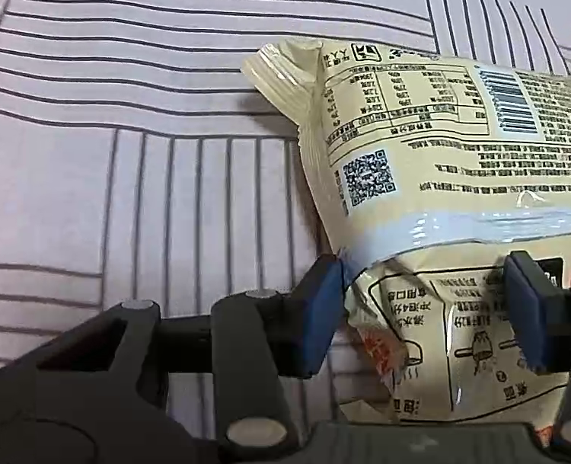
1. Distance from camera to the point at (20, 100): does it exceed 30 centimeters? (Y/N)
N
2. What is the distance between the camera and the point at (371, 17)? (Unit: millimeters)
235 millimeters
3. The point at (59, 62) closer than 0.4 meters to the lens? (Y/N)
Y
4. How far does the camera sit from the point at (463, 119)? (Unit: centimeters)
15.9 centimeters
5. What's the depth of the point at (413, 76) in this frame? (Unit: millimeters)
164 millimeters
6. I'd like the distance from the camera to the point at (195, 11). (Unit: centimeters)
21.9 centimeters
